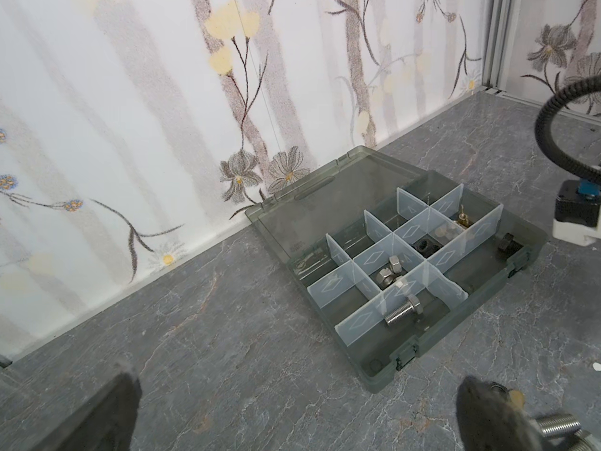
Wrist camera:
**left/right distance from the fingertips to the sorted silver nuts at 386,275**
Maybe 12.4 cm right.

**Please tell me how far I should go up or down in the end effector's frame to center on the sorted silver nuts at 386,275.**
Move the gripper 18.1 cm down.

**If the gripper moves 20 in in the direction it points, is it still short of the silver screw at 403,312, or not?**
no

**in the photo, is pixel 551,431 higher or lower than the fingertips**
In the photo, pixel 551,431 appears lower than the fingertips.

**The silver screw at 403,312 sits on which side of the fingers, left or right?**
Pretty sure it's right.

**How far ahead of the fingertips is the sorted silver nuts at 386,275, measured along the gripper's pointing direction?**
The sorted silver nuts at 386,275 is 27.5 cm ahead.

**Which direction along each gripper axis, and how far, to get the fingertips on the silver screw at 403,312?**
The gripper should go 14.1 cm right, 21.0 cm down and 24.4 cm forward.

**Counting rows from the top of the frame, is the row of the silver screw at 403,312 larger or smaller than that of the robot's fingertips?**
The row number is smaller for the silver screw at 403,312.

